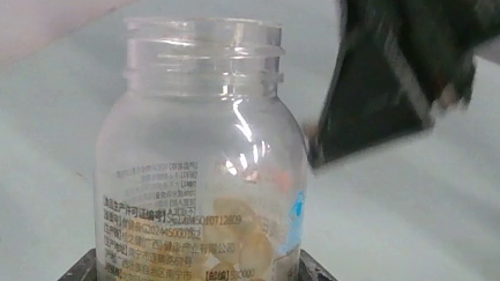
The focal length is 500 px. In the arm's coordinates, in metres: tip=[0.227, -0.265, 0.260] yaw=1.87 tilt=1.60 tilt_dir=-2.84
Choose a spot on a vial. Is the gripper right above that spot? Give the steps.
Vial: at (200, 179)
Spot straight below the gripper: (203, 264)
Offset right in the picture: about 0.002 m
Offset up in the picture: about -0.016 m (as if seen from straight overhead; perspective puts the point's pixel above the landing spot)
Picture right, in the arm's axes = (cos(yaw), sin(yaw)) = (cos(1.87), sin(1.87)) = (-0.295, 0.956)
Picture up, in the arm's axes = (-sin(yaw), cos(yaw)) = (-0.956, -0.295)
Move = offset right * picture right + offset up * picture up = 0.002 * (-0.295, 0.956) + (-0.016) * (-0.956, -0.295) = (0.015, 0.007) m
Goal = tip + move = (0.227, -0.265) + (0.015, 0.007) = (0.242, -0.258) m
Length of the move = sqrt(0.015^2 + 0.007^2) = 0.017 m
Lined up (within 0.02 m)? 0.017 < 0.02, so yes
